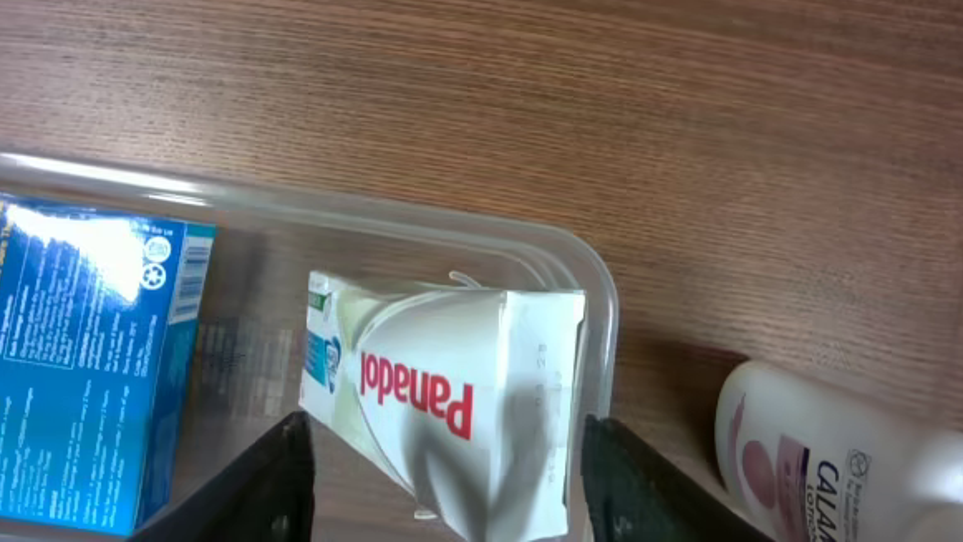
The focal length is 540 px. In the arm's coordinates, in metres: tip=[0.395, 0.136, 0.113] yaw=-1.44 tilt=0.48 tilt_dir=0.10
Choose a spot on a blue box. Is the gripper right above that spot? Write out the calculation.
Blue box: pixel (72, 279)
Spot straight below the gripper: (460, 422)
Error right in the picture ≈ -0.133 m
Error up in the picture ≈ 0.025 m
Picture right, in the arm's axes = (cos(yaw), sin(yaw)) = (cos(-1.44), sin(-1.44)) = (0.130, -0.991)
Picture up, in the arm's axes = (-sin(yaw), cos(yaw)) = (0.991, 0.130)
Move = error right * picture right + error up * picture up = -0.133 * (0.130, -0.991) + 0.025 * (0.991, 0.130) = (0.007, 0.135) m
Goal = tip + move = (0.395, 0.136) + (0.007, 0.135) = (0.402, 0.271) m
Distance to move = sqrt(0.007^2 + 0.135^2) = 0.135 m
Lined up (within 0.02 m)? 0.135 >= 0.02, so no
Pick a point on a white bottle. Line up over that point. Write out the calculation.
White bottle: pixel (844, 473)
Spot straight below the gripper: (460, 422)
Error right in the picture ≈ 0.099 m
Error up in the picture ≈ -0.022 m
Picture right, in the arm's axes = (cos(yaw), sin(yaw)) = (cos(-1.44), sin(-1.44)) = (0.130, -0.991)
Picture up, in the arm's axes = (-sin(yaw), cos(yaw)) = (0.991, 0.130)
Move = error right * picture right + error up * picture up = 0.099 * (0.130, -0.991) + (-0.022) * (0.991, 0.130) = (-0.009, -0.101) m
Goal = tip + move = (0.395, 0.136) + (-0.009, -0.101) = (0.386, 0.035) m
Distance to move = sqrt((-0.009)^2 + (-0.101)^2) = 0.101 m
Lined up before moving (within 0.02 m)? 0.101 >= 0.02, so no
